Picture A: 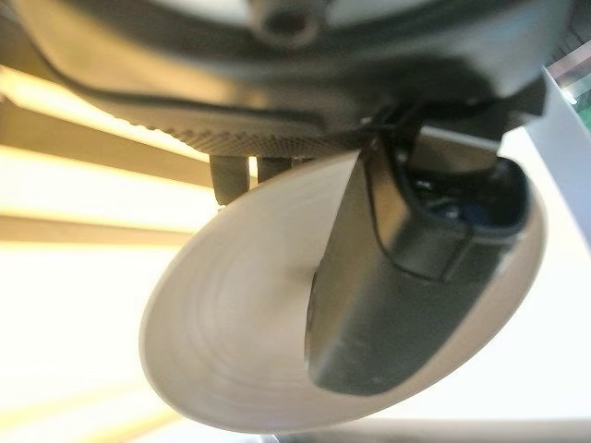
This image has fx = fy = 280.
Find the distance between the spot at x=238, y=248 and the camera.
around 114 millimetres
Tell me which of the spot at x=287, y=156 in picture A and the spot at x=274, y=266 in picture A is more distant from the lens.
the spot at x=274, y=266 in picture A
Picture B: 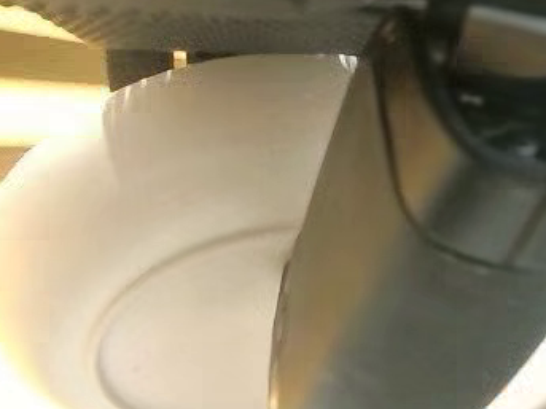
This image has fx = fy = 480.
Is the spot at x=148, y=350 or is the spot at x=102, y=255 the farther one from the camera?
the spot at x=148, y=350
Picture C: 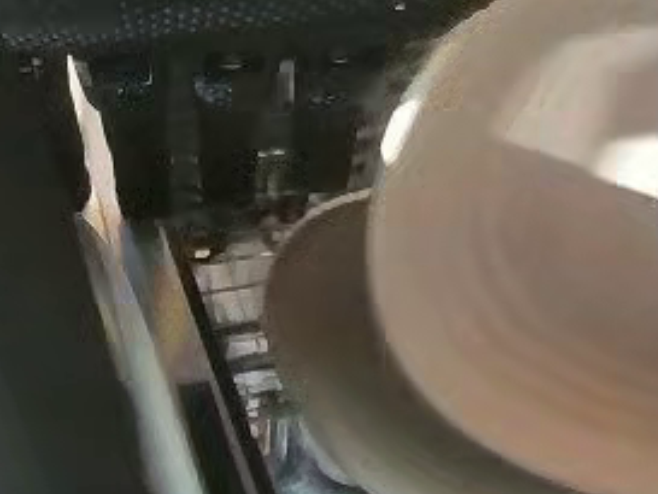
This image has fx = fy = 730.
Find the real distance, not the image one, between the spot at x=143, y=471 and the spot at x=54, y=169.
around 31 millimetres
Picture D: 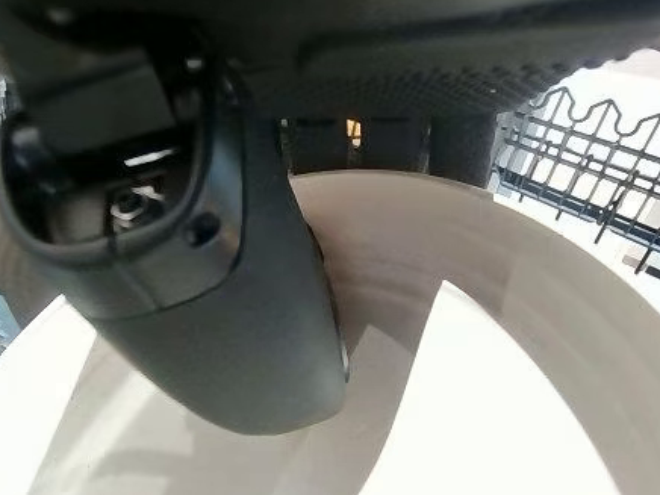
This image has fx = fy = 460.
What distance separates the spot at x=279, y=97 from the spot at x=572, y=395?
around 85 millimetres
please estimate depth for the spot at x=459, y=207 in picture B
around 55 millimetres
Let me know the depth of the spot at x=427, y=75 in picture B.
around 54 millimetres
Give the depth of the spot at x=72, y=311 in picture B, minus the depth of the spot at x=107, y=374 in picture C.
61 millimetres
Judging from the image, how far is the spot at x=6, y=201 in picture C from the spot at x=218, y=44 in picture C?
around 45 millimetres
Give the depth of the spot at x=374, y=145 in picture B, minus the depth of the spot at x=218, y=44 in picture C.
-29 millimetres
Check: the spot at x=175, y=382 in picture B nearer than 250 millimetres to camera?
yes
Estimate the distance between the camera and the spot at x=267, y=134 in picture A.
around 67 millimetres
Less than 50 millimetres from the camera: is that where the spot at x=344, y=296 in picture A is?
no
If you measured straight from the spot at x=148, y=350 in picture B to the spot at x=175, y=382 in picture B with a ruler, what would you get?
around 21 millimetres
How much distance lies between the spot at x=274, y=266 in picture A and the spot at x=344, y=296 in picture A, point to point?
around 70 millimetres
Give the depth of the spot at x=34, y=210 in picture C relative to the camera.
around 56 millimetres
